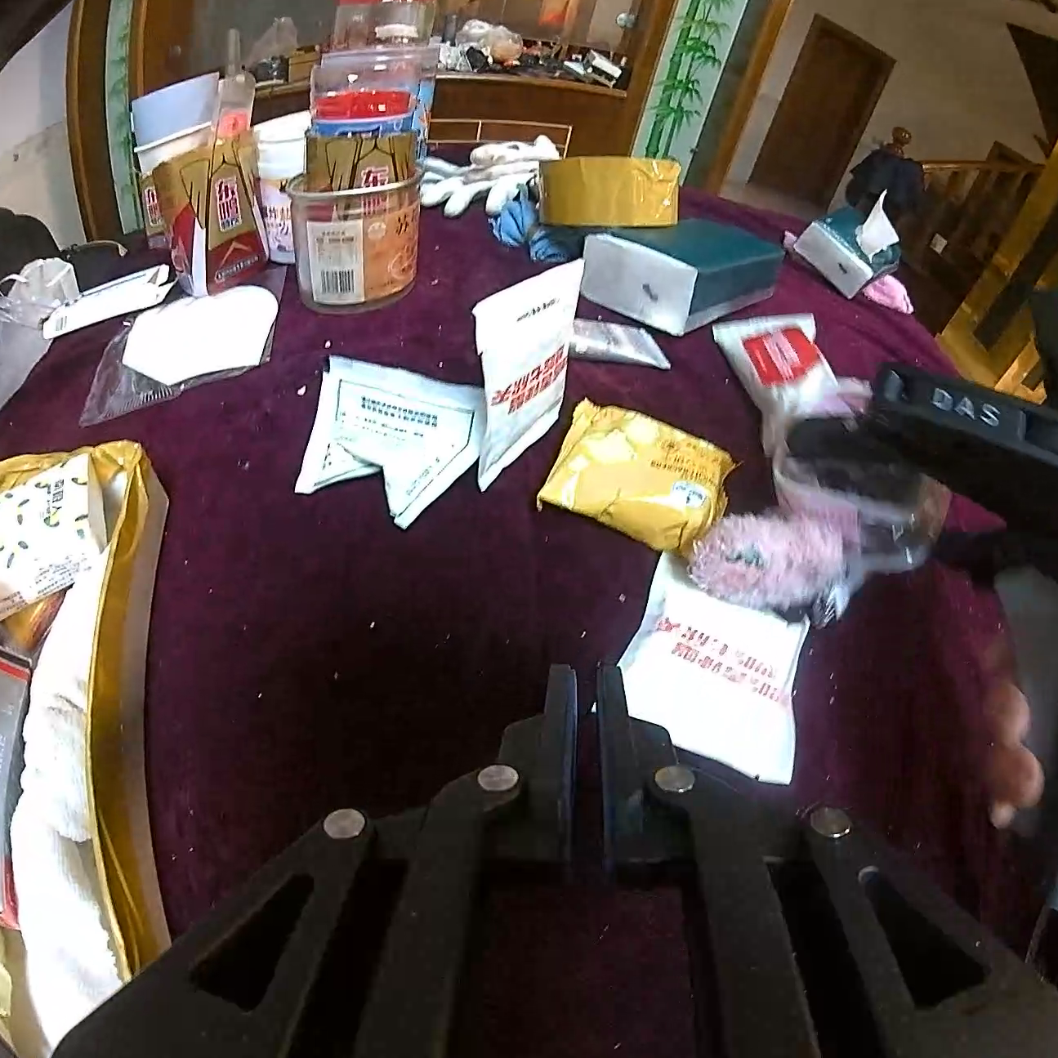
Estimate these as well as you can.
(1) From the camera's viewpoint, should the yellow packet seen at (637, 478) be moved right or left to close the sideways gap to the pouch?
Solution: right
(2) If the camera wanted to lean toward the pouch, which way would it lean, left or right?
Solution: right
